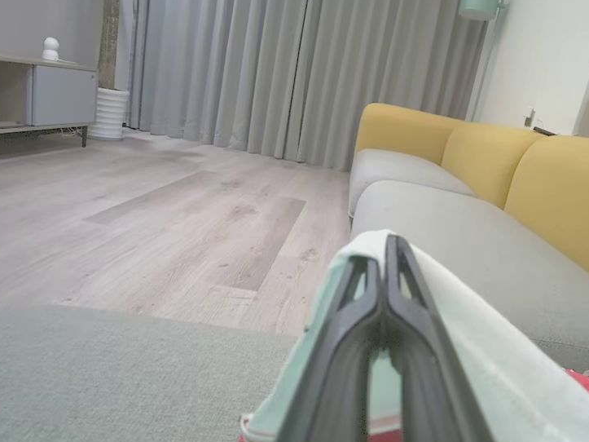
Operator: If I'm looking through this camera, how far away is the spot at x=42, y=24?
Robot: roughly 268.5 centimeters
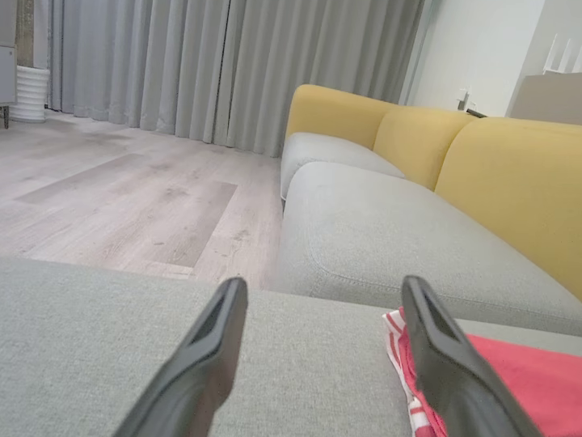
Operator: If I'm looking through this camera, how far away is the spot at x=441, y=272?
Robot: roughly 65.3 centimeters
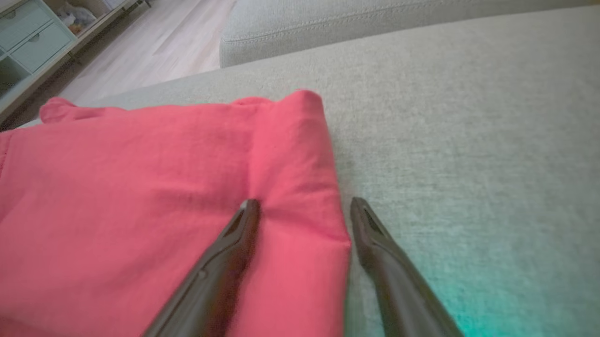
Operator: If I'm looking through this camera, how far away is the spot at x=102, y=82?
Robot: roughly 139.9 centimeters
